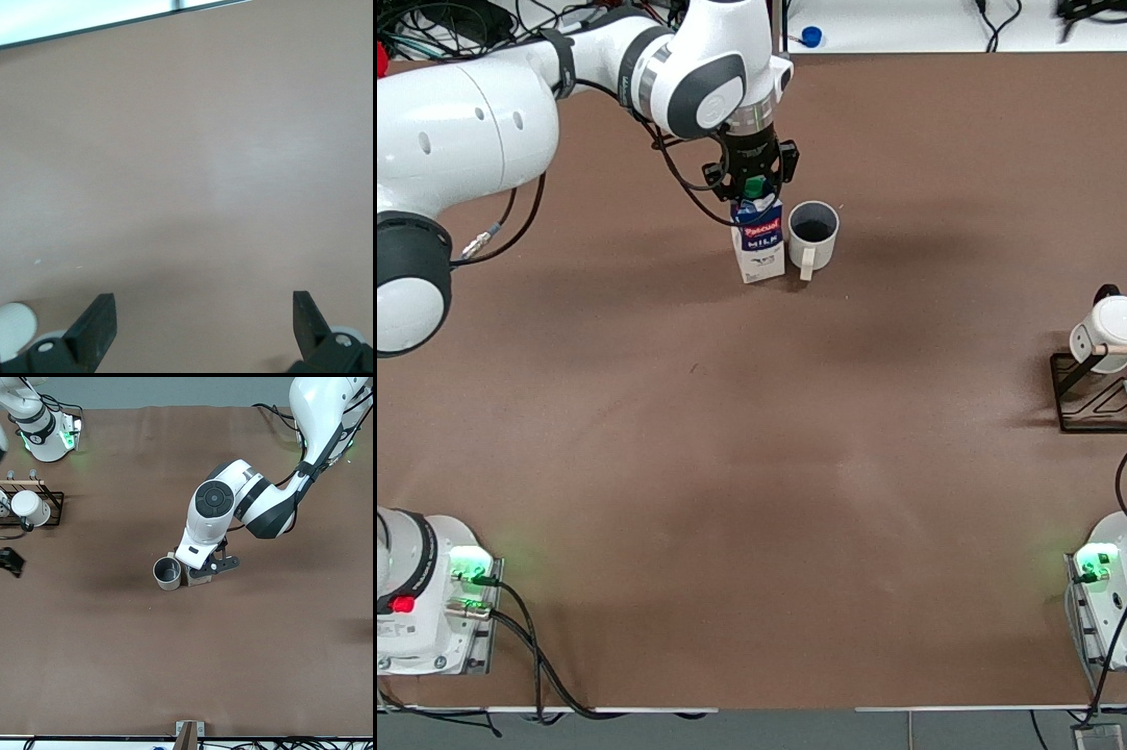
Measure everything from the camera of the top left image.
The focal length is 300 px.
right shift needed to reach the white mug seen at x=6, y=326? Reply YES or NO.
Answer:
NO
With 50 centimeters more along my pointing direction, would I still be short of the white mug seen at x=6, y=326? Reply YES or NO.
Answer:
NO
